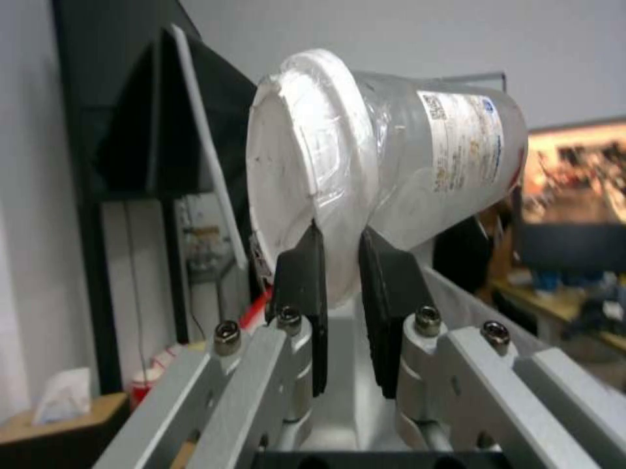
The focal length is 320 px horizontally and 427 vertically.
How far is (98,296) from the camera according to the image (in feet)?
2.642

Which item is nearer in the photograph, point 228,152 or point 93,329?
point 93,329

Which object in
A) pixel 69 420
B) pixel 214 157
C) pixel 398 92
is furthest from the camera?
pixel 214 157

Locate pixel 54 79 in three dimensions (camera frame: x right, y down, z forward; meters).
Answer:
(-0.694, -0.321, 0.844)

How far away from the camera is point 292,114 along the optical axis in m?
0.118

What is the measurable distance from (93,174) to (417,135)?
832 millimetres

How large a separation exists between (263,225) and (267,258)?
0.013 metres

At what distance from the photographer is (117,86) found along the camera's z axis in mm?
861

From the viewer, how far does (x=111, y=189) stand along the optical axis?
31.53 inches

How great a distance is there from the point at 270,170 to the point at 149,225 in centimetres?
117.9

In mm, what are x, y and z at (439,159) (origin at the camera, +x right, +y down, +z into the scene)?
(61, -28, 151)

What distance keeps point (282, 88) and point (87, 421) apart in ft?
2.410

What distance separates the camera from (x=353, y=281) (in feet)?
0.438

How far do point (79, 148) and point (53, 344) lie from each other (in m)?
0.369

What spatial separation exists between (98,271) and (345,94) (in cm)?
88.5

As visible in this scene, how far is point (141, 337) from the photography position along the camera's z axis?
1.055 meters

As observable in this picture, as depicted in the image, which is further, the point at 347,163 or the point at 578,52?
the point at 578,52

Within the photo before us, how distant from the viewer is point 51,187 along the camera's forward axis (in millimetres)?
807

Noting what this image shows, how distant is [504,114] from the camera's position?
18.7cm

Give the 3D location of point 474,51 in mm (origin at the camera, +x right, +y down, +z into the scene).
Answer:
(1238, -1073, 2402)

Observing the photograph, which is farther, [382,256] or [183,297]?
[183,297]

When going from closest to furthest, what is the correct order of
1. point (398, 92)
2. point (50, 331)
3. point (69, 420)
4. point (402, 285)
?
point (402, 285)
point (398, 92)
point (69, 420)
point (50, 331)

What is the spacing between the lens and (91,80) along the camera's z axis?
2.500ft
